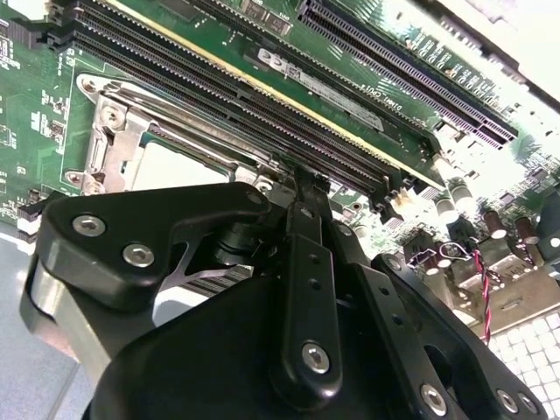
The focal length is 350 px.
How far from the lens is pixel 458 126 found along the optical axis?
13.3cm

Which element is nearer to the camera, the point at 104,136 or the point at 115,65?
the point at 115,65

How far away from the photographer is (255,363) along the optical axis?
0.07m

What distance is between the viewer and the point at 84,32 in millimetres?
118

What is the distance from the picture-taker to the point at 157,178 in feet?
0.51

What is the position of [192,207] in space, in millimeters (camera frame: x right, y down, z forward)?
(-23, 0, 93)

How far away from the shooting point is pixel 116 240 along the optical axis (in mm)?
72

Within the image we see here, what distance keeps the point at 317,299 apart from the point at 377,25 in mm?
90

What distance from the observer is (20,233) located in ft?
0.59

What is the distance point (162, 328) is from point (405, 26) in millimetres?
113

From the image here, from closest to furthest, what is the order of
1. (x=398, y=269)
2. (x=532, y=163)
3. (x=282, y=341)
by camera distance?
(x=282, y=341) → (x=398, y=269) → (x=532, y=163)

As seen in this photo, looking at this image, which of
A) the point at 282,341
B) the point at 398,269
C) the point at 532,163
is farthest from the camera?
the point at 532,163

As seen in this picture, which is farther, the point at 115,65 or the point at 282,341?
the point at 115,65

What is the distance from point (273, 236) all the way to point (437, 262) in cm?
10.3

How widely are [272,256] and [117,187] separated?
97 millimetres

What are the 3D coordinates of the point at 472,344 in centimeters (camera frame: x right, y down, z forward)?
(5.1, 3.6, 9.1)

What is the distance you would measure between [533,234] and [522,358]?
0.180 ft

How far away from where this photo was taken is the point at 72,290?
2.70 inches

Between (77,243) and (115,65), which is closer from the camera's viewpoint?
(77,243)

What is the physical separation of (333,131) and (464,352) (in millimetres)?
91

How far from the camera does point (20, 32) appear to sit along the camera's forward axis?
10.6 centimetres

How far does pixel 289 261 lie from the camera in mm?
88

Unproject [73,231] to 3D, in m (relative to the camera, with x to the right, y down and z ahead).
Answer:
(-0.041, 0.005, 0.069)
